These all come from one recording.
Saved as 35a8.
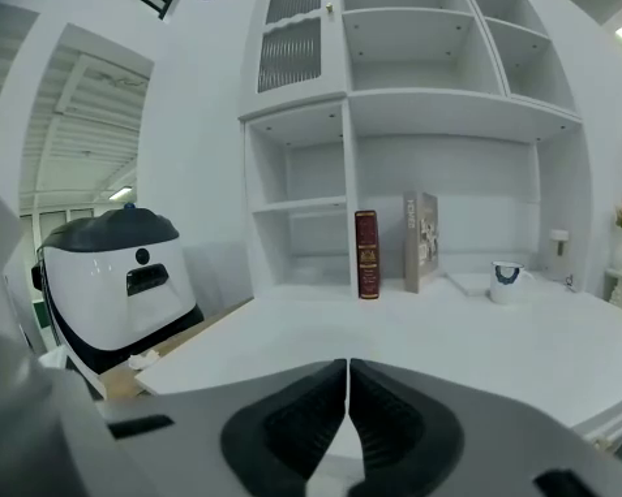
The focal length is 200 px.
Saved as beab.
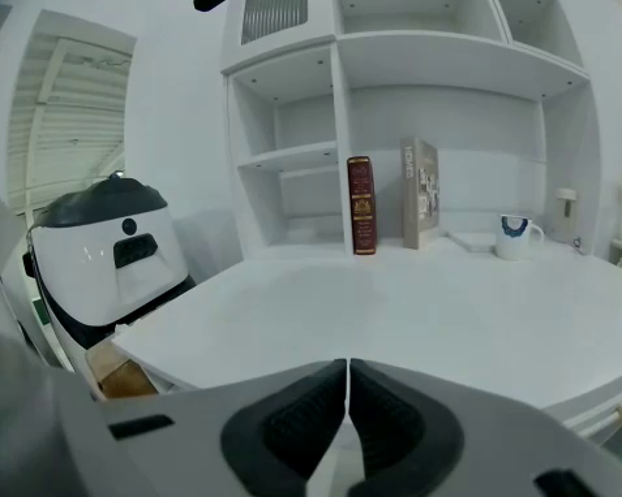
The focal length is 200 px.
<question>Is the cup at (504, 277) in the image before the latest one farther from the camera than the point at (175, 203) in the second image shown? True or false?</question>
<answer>False.</answer>
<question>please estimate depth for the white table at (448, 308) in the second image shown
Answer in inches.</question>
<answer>7.8 in.</answer>
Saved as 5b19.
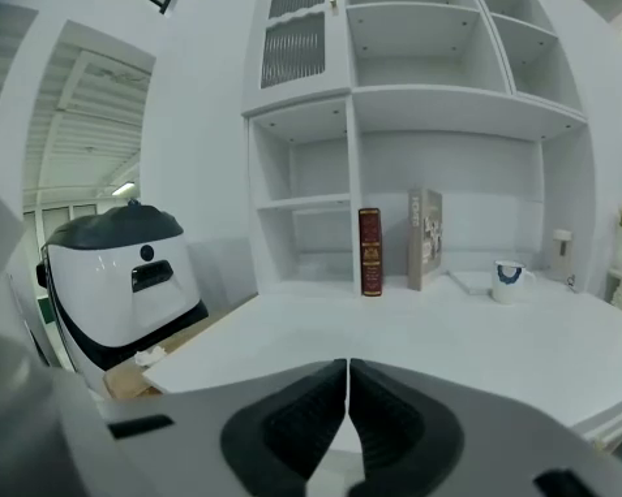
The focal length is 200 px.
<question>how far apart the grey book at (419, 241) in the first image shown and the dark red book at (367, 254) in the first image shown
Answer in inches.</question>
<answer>5.9 in.</answer>
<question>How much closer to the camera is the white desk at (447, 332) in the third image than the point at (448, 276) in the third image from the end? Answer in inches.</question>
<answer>10.9 in.</answer>
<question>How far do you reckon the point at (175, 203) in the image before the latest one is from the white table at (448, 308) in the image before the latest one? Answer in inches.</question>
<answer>48.2 in.</answer>
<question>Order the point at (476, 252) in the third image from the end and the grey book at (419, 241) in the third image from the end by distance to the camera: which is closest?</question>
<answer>The grey book at (419, 241) in the third image from the end.</answer>
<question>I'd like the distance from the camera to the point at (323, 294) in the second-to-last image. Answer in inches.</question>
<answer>11.6 in.</answer>
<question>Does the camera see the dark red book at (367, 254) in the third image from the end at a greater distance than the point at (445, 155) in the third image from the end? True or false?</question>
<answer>False.</answer>
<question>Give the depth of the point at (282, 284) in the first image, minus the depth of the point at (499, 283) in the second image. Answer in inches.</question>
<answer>17.8 in.</answer>
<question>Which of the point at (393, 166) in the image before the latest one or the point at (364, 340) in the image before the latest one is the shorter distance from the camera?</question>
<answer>The point at (364, 340) in the image before the latest one.</answer>
